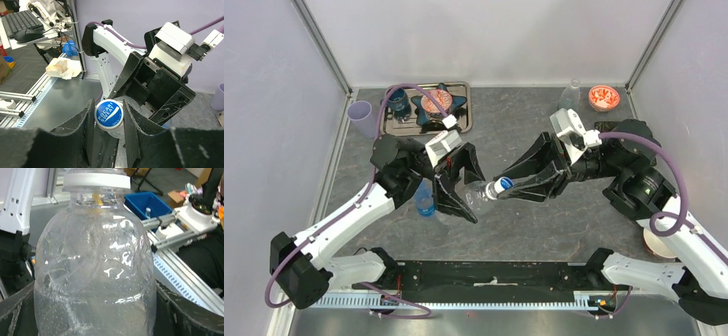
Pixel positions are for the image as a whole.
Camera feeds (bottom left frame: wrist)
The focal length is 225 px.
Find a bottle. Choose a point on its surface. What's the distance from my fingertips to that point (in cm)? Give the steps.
Where the fingertips would meet: at (97, 276), depth ≈ 14.9 cm
Bottle: at (94, 282), depth ≈ 9.0 cm
Ahead = object depth - fingertip depth = 9.0 - 14.9 = -5.9 cm
Right of the fingertips ≈ -0.1 cm
Down from the fingertips ≈ -0.5 cm
Total distance = √(ahead² + right² + down²) = √((-5.9)² + (-0.1)² + (-0.5)²) = 5.9 cm
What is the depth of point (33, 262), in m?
0.597
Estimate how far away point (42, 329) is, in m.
0.100
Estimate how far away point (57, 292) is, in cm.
9.4
